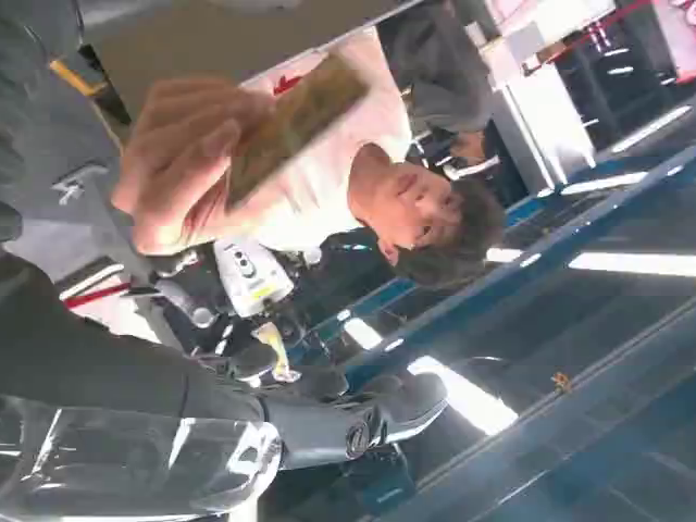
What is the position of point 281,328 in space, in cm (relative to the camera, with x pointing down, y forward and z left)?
(33.0, 227.1, 32.4)

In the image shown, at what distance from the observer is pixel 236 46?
316 millimetres

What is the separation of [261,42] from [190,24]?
0.05m

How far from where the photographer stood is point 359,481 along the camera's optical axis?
220.7 centimetres

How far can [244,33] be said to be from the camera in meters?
0.32

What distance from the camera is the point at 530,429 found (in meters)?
2.30

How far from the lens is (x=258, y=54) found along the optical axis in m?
0.32

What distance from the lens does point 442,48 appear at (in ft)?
5.99

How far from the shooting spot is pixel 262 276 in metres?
2.12

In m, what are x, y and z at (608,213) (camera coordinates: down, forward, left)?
(-0.405, 4.060, -2.230)

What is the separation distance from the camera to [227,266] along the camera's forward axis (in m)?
2.08

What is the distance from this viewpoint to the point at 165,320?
579.7 cm

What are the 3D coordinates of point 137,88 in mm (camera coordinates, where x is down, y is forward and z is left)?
(-118, 317, 144)
